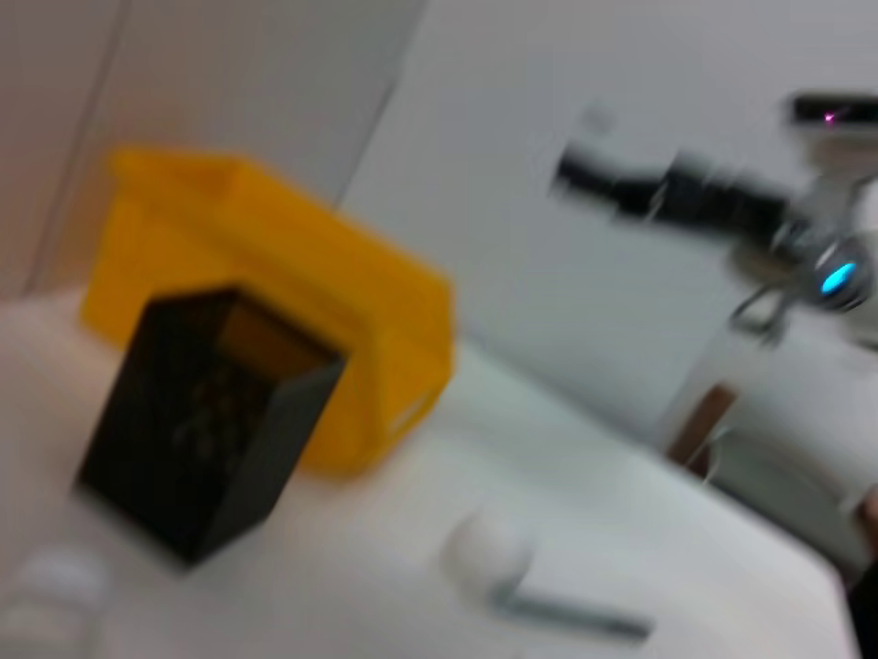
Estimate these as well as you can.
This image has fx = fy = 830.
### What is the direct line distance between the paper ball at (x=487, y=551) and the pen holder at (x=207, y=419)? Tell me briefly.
About 7.2 inches apart.

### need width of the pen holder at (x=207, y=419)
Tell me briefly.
About 3.8 inches across.

